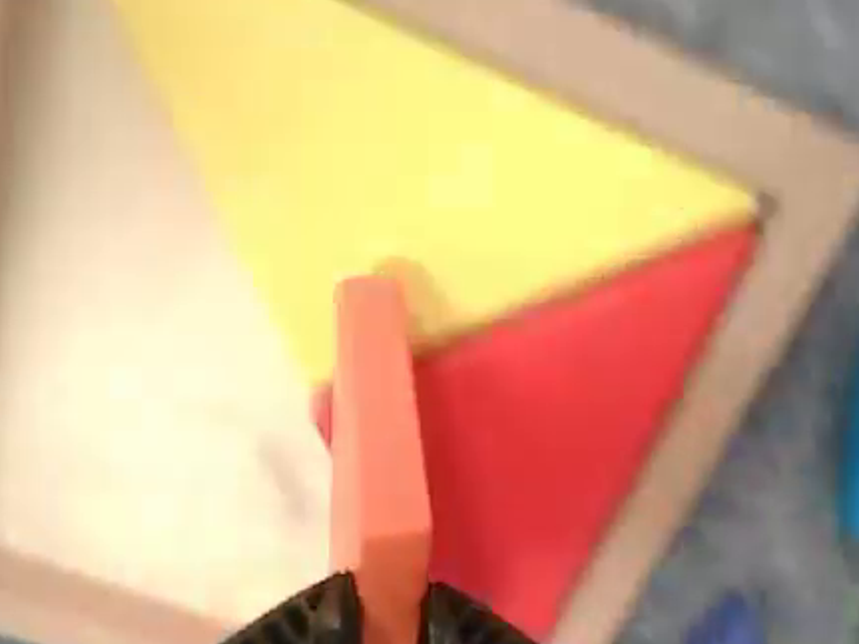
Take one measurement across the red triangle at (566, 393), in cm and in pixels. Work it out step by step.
Real size: about 3.3 cm
Edges: (458, 337), (656, 440)
Apparent size = sqrt((656 - 458)^2 + (440 - 337)^2) = 223 px
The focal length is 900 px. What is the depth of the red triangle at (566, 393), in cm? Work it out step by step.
Depth = focal length * real size / apparent size = 900 * 3.3 / 223 = 13.3 cm
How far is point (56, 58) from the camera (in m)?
0.12
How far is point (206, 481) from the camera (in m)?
0.14
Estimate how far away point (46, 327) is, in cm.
13.6
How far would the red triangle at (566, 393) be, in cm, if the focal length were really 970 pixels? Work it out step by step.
Depth = focal length * real size / apparent size = 970 * 3.3 / 223 = 14.4 cm
